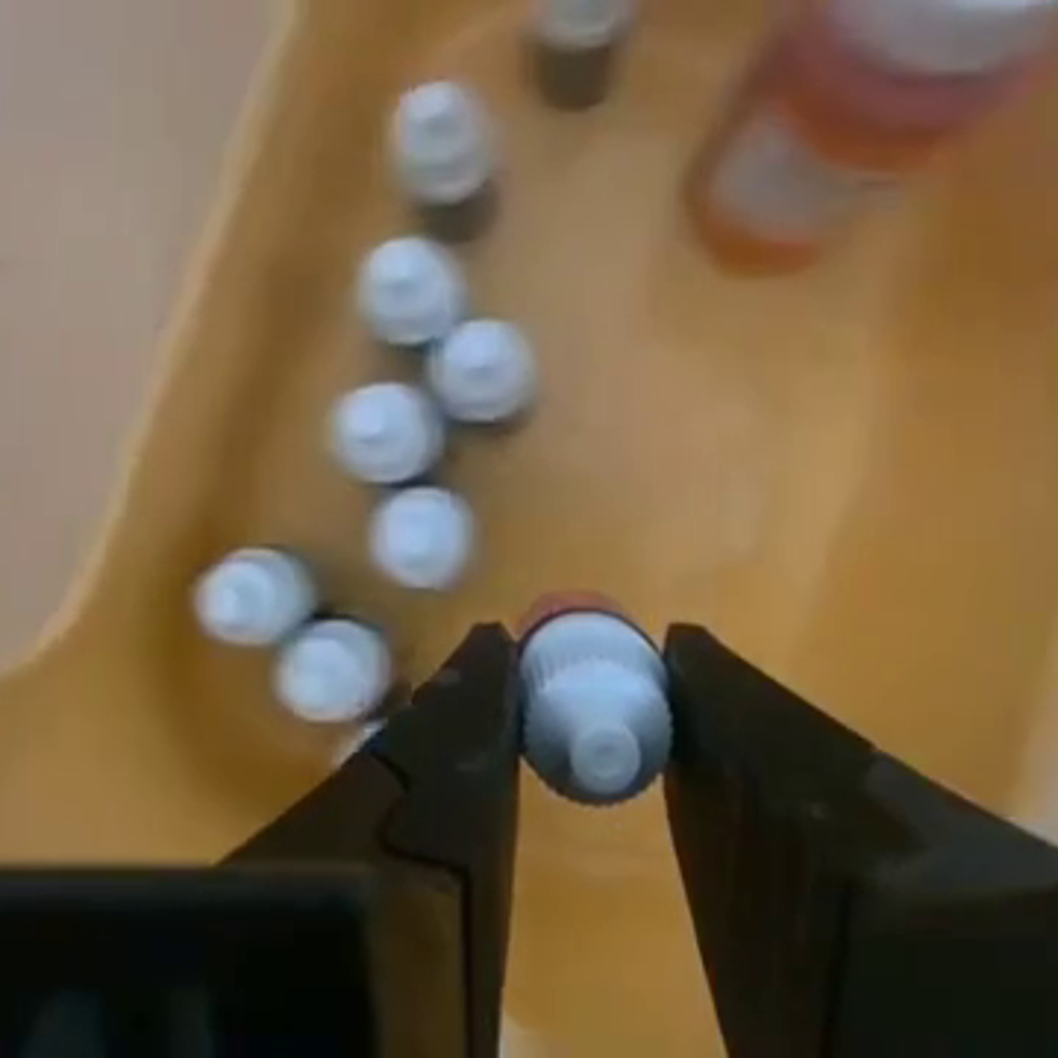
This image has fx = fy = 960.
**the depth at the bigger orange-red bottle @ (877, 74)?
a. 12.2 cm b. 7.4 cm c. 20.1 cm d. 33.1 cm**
a

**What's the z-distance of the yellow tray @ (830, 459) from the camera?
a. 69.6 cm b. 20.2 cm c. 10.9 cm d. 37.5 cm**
b

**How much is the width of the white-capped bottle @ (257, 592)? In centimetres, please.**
2.0 cm.

